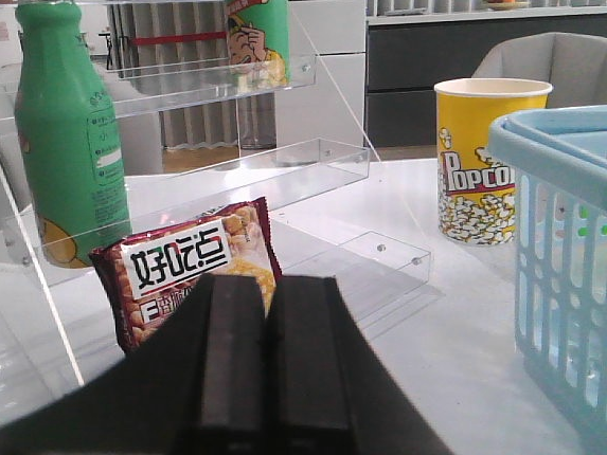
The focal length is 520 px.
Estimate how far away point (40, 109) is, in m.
0.343
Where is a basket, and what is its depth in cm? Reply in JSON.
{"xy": [556, 148], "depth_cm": 30.2}
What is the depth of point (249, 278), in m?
0.116
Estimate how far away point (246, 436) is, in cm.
7.0
